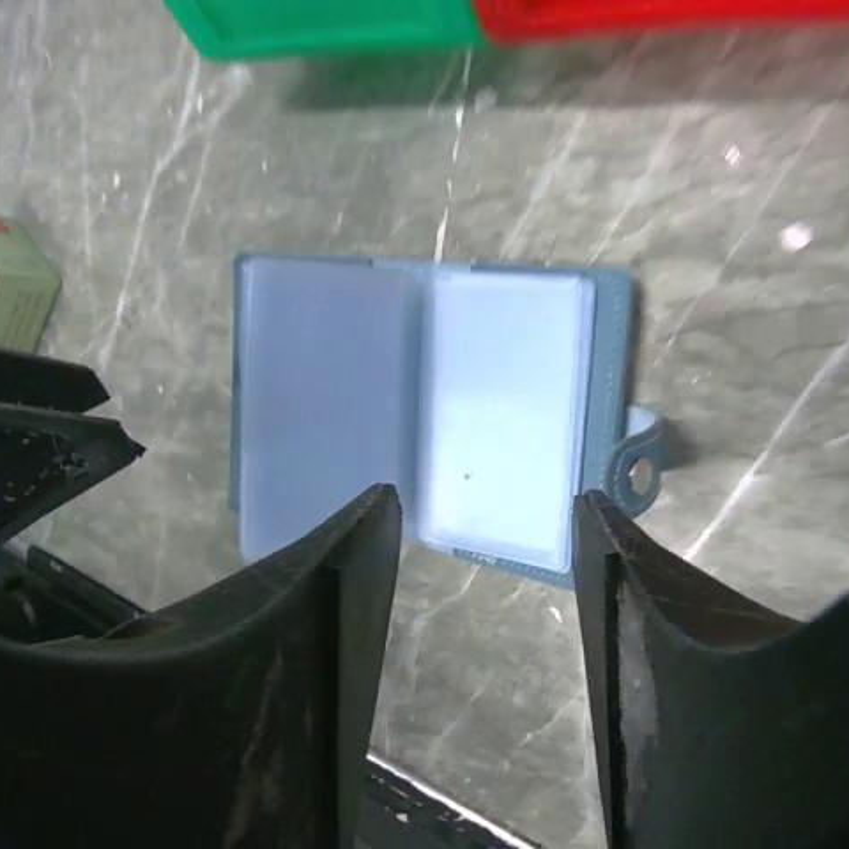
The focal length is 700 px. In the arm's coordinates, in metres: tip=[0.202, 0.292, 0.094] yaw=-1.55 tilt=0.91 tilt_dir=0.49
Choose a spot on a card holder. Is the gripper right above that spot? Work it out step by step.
Card holder: at (460, 384)
Where the gripper would land: (634, 451)
Error right in the picture ≈ -0.061 m
Error up in the picture ≈ 0.019 m
Picture right, in the arm's axes = (cos(yaw), sin(yaw)) = (cos(-1.55), sin(-1.55)) = (0.021, -1.000)
Picture up, in the arm's axes = (-sin(yaw), cos(yaw)) = (1.000, 0.021)
Move = error right × picture right + error up × picture up = -0.061 × (0.021, -1.000) + 0.019 × (1.000, 0.021) = (0.018, 0.061) m
New position = tip + move = (0.202, 0.292) + (0.018, 0.061) = (0.220, 0.353) m
Length of the move = √(0.018² + 0.061²) = 0.064 m
Lined up (within 0.02 m)? 0.064 ≥ 0.02, so no
